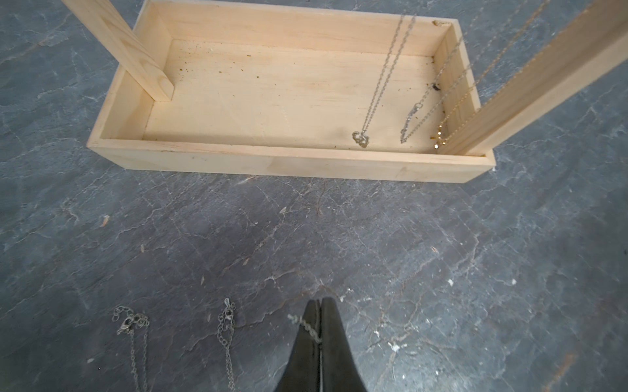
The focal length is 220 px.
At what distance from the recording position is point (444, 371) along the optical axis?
0.15 meters

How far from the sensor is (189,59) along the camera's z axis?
0.743 ft

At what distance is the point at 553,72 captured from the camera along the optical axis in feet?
0.36

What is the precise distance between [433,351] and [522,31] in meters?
0.37

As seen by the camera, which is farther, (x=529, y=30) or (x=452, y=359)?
(x=529, y=30)

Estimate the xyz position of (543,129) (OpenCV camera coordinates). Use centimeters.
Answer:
(23.8, -5.9, 22.9)

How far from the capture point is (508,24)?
281mm

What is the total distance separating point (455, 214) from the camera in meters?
0.19

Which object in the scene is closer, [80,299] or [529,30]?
[80,299]

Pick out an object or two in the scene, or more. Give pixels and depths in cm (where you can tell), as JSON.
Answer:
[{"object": "silver necklace", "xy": [307, 327]}, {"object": "grey floor", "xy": [441, 271], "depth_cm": 17.7}]

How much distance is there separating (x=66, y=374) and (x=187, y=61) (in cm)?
25.3

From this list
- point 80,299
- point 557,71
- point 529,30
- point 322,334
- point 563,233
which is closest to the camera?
point 322,334

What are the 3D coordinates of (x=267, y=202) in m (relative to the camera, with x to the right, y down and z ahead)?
(-0.042, 0.010, 0.187)

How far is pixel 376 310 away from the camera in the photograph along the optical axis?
165 millimetres

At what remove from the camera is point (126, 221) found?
0.577 ft

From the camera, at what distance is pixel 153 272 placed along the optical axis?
0.17 m

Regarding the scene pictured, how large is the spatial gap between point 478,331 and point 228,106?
0.904 feet

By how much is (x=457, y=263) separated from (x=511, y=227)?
6.2 cm
